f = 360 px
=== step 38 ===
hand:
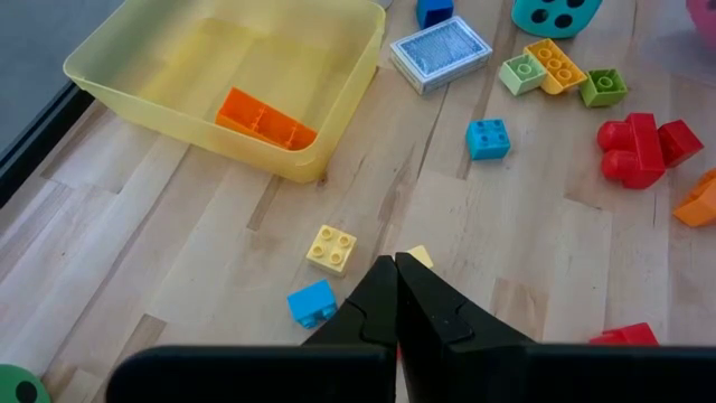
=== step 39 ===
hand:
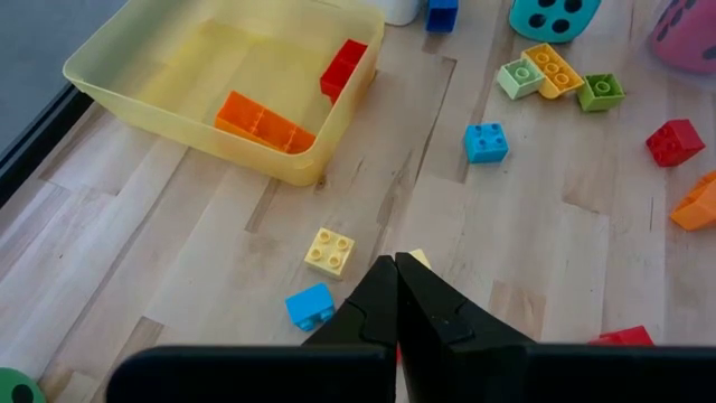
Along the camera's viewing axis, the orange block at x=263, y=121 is 31.7 cm out.
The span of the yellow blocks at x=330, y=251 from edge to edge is 3.2 cm.
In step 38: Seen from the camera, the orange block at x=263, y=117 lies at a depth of 31.6 cm.
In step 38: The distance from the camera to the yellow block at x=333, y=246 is 29.5 cm.
